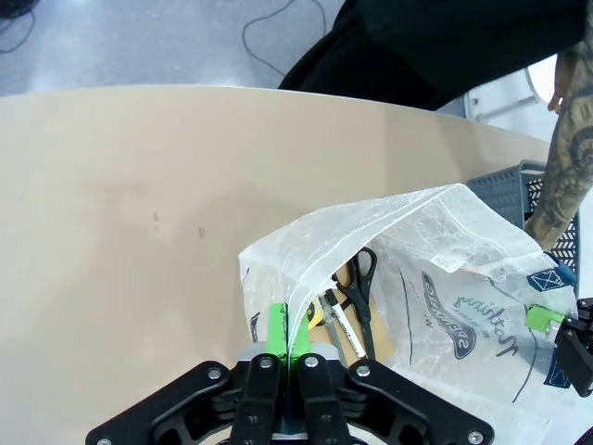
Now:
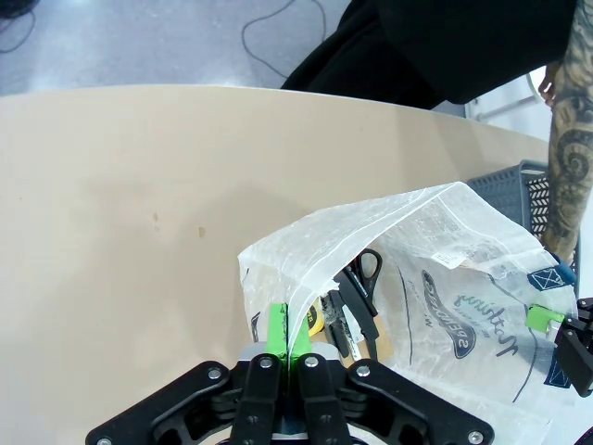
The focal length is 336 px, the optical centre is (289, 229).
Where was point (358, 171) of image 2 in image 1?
[357, 171]
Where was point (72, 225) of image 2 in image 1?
[72, 225]
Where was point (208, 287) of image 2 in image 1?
[207, 287]
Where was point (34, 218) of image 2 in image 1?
[34, 218]
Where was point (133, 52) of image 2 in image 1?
[134, 52]
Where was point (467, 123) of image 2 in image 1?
[467, 123]
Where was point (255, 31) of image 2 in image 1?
[255, 31]
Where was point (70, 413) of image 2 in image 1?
[70, 412]
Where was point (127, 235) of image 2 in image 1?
[127, 235]
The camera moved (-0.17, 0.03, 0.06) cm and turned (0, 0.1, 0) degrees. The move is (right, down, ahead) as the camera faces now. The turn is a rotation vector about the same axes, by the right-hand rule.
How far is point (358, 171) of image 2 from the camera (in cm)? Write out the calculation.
Match in image 1: (357, 171)
Lens distortion: small
Without the rotation = (357, 171) rotated by (0, -0.1, 0) degrees = (356, 171)
Disparity in x = 356 - 358 = -2 px, too small to triangulate
Estimated depth ≈ 47.7 cm
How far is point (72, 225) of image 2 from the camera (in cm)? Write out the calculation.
Match in image 1: (72, 225)
Lens distortion: too large to triangulate
Estimated depth ≈ 35.2 cm
